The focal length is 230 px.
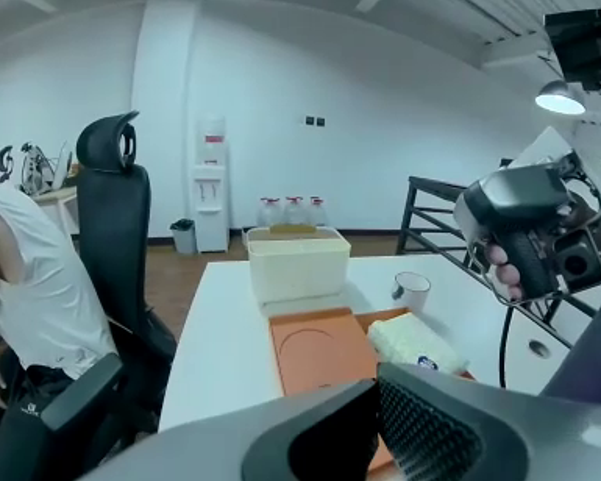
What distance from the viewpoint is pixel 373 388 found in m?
0.09

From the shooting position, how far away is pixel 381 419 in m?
0.09

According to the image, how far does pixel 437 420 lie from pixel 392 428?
0.112ft

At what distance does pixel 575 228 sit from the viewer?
106 millimetres

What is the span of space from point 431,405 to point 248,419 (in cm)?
6.1

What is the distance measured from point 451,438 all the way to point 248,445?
6.0 cm

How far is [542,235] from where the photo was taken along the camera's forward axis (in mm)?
122

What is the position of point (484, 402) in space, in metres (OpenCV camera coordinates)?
(0.054, 0.051, 0.048)

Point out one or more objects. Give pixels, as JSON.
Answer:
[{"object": "tissue pack", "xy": [411, 342]}]

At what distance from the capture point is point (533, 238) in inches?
4.96

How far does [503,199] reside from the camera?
0.13 m

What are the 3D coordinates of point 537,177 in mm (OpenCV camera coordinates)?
(175, -54, 119)

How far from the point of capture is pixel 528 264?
0.13 m

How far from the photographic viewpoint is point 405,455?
0.224ft
